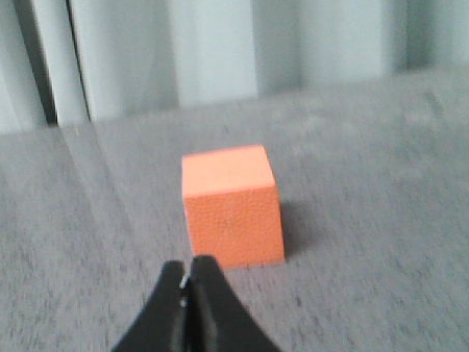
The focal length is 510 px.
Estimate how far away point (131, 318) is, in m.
0.322
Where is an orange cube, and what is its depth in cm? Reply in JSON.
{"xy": [228, 184], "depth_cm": 32.7}
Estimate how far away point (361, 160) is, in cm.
45.8
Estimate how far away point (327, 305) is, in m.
0.302
